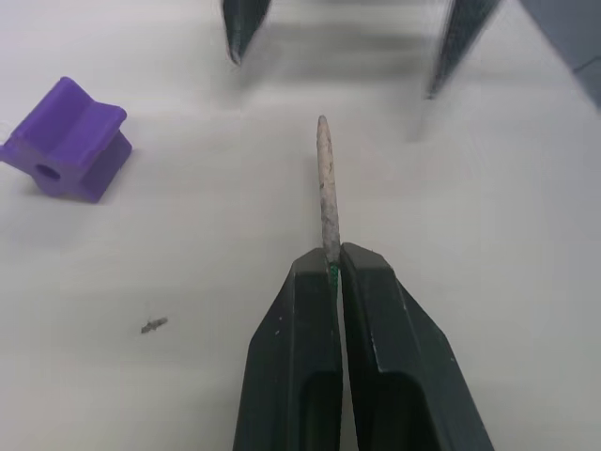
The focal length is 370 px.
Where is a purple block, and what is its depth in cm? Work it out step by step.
Position in the image: (69, 145)
Edge pixels: (40, 187), (97, 102)
Apparent size = √((97 - 40)² + (187 - 102)²) = 102 px
Physical size ≈ 3.4 cm
Depth = focal length × physical size / apparent size = 370 × 3.4 / 102 = 12.3 cm
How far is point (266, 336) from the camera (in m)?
0.07
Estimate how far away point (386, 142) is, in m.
0.13
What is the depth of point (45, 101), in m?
0.11
